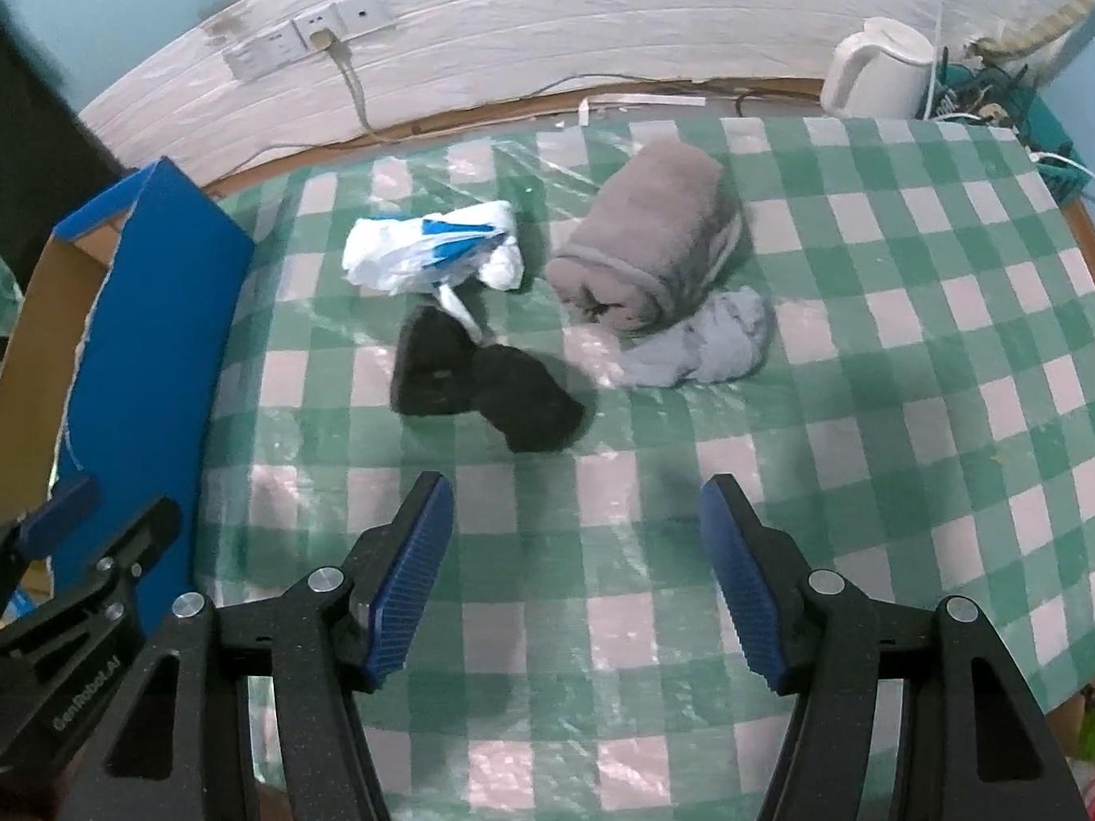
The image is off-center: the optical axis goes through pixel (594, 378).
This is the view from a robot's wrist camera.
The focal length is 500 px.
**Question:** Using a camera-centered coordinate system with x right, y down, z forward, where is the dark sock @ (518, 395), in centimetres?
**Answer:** (-2.6, 1.6, 22.5)

